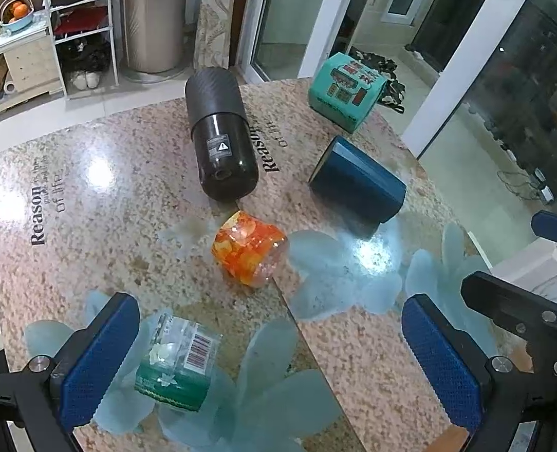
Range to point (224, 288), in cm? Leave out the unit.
33.5
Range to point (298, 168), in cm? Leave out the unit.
43.8
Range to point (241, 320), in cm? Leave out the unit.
32.3
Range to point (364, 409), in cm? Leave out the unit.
29.9
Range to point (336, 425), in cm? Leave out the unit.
28.6
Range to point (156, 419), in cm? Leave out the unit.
25.3
